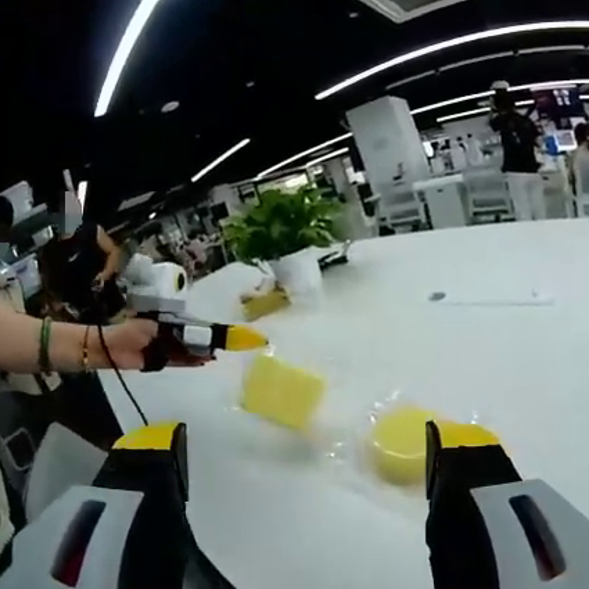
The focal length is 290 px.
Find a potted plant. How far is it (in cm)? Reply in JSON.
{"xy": [290, 222], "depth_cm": 81.7}
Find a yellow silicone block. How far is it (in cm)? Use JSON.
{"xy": [283, 392], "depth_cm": 32.8}
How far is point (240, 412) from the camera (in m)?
0.446
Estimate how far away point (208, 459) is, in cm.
35.8
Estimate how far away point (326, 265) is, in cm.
106.7
